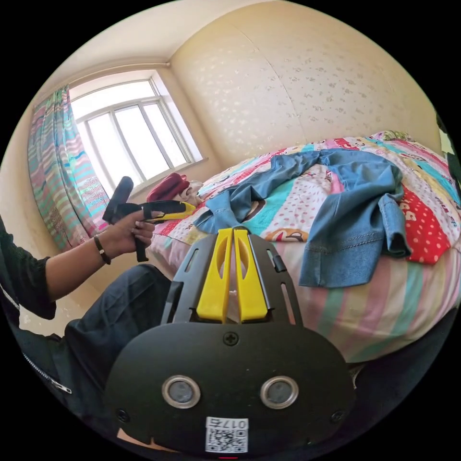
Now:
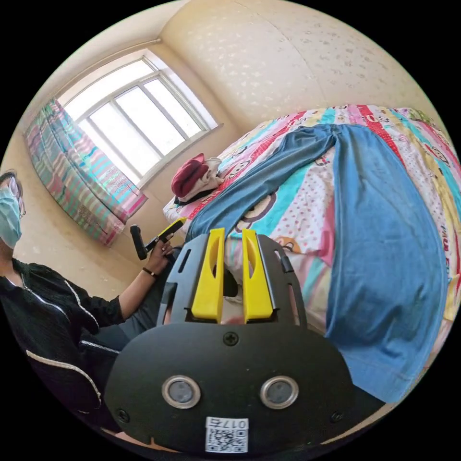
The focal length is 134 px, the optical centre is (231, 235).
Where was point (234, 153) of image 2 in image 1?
[216, 181]
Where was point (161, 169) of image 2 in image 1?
[140, 191]
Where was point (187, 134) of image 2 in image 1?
[172, 163]
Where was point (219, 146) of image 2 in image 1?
[200, 177]
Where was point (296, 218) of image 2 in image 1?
[294, 212]
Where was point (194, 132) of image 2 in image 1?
[179, 163]
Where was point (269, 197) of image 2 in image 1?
[257, 202]
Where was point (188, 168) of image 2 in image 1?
[169, 181]
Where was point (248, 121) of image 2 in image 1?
[231, 159]
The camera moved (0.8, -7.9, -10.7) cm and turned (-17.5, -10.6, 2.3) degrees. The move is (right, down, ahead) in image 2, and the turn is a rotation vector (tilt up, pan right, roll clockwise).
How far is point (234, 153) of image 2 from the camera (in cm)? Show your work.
Same point in image 1: (216, 181)
Lens distortion: too large to triangulate
Estimated depth: about 106.5 cm
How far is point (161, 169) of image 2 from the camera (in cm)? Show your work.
Same point in image 1: (140, 191)
Lens distortion: too large to triangulate
Estimated depth: about 137.9 cm
